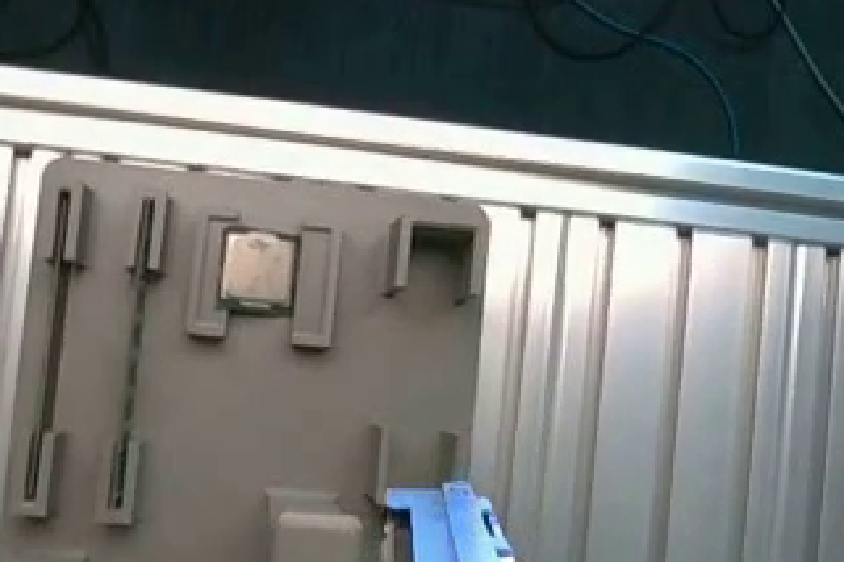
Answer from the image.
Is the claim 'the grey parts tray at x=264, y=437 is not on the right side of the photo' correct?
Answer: Yes
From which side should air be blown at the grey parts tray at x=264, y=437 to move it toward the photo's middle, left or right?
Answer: Left
